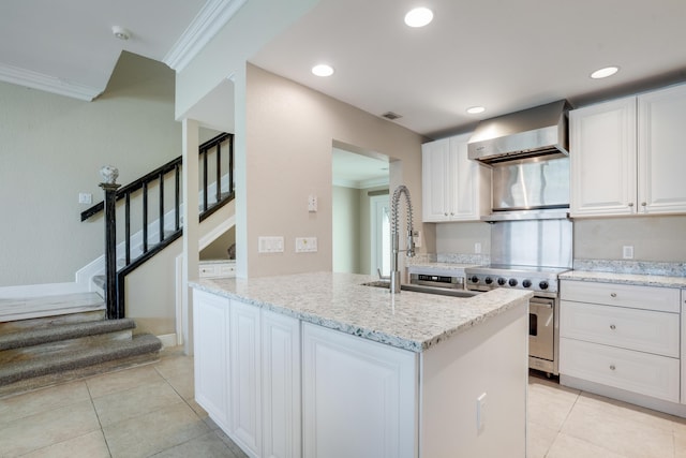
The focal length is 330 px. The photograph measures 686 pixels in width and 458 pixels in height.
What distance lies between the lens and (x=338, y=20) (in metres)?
1.79

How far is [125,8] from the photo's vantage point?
7.48 feet

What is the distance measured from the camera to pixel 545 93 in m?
2.77

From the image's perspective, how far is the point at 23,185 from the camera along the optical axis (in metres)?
3.55

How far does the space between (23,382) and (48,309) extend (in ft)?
2.63

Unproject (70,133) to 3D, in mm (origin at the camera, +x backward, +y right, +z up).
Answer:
(-3803, -3176, 1111)

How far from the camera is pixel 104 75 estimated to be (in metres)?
3.41

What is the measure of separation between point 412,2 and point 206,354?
7.57 feet

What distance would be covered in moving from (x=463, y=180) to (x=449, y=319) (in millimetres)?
2741

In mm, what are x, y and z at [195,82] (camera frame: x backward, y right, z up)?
(-2809, -1267, 1263)

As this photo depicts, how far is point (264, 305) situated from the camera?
4.84 ft

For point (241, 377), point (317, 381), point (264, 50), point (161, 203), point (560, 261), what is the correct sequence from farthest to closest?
point (161, 203)
point (560, 261)
point (264, 50)
point (241, 377)
point (317, 381)

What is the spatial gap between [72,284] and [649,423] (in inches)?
215

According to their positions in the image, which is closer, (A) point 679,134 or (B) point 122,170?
(A) point 679,134

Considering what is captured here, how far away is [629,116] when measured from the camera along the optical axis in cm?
258

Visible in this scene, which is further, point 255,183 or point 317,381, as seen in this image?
point 255,183

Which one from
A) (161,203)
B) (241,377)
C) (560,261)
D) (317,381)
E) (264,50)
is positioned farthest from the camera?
(161,203)

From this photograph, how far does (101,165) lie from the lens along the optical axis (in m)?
4.00

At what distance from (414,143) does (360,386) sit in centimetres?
319

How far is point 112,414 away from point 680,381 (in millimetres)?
3833

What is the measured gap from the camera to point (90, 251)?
3912 millimetres

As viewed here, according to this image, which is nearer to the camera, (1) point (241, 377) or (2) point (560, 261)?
(1) point (241, 377)

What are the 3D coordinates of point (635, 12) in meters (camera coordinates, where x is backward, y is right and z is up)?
(-1.74, 1.56, 1.15)
